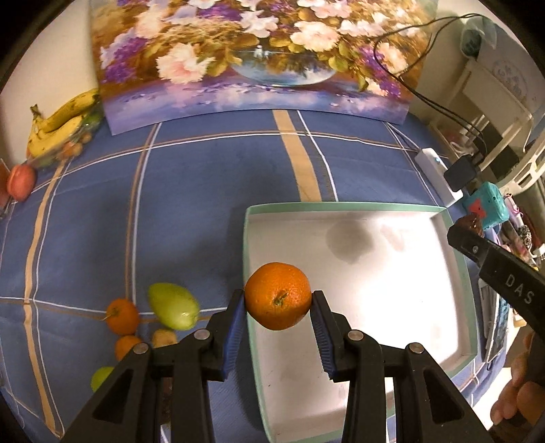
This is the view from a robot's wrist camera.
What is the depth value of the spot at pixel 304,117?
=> About 30.0 cm.
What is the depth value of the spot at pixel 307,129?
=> About 28.3 cm.
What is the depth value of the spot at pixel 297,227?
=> About 21.6 cm.
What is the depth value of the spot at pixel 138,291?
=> About 17.1 cm.
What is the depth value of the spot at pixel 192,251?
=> About 19.4 cm.
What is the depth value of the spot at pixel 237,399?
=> About 14.7 cm.
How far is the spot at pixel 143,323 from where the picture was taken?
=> About 16.1 cm.
